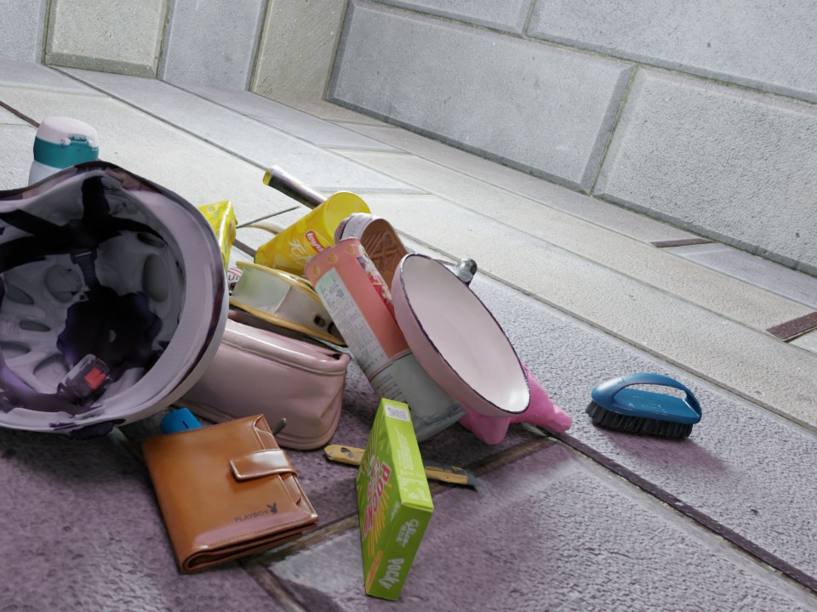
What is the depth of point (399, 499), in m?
0.612
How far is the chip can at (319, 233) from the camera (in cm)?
103.9
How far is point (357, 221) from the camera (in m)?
1.064
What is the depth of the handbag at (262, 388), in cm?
82.7
